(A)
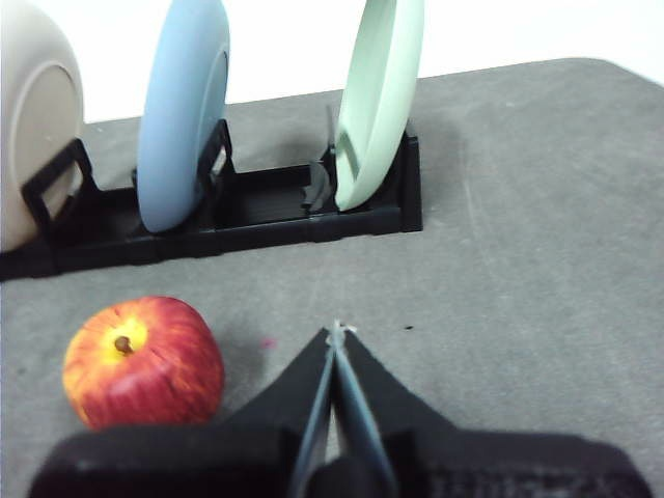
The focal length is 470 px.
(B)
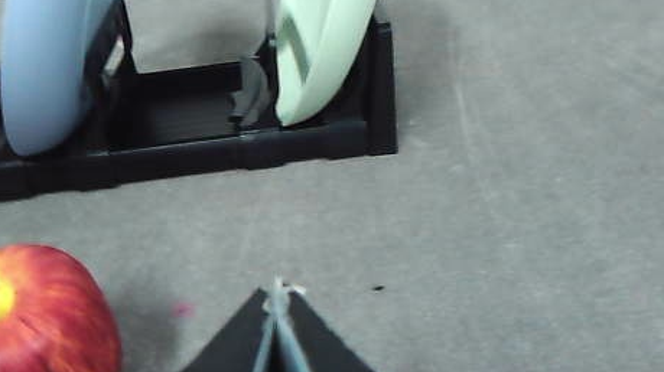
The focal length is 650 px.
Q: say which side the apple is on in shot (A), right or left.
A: left
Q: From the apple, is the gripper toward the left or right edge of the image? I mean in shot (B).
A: right
